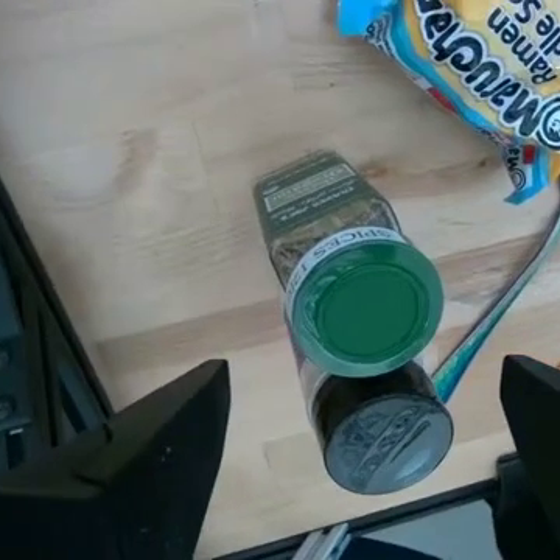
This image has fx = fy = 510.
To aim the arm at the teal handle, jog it 67 mm right and 96 mm down.
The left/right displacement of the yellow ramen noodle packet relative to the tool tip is 64 mm right.
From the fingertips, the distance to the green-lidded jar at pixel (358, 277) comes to 35 mm.
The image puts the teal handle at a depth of 296 mm.
